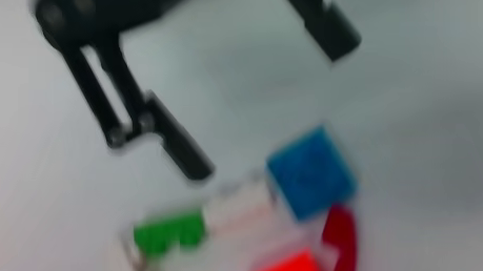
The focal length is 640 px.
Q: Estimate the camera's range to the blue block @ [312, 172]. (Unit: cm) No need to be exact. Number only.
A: 29
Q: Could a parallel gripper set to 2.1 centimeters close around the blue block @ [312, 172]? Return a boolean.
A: False
